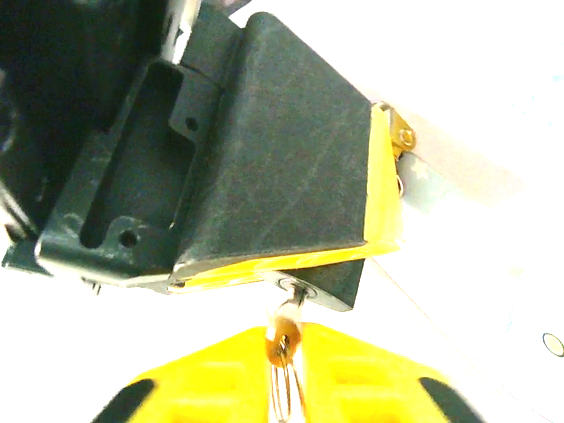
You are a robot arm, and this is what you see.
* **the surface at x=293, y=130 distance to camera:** 6.9 cm.
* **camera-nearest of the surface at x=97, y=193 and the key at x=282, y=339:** The surface at x=97, y=193.
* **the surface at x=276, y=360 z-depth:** 8.3 cm.
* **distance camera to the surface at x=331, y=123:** 7.4 cm.
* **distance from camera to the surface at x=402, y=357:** 7.2 cm.
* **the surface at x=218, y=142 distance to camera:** 6.4 cm.
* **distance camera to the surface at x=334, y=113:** 7.6 cm.
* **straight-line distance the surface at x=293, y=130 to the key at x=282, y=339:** 5.0 cm.
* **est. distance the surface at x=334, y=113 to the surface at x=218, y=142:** 2.7 cm.
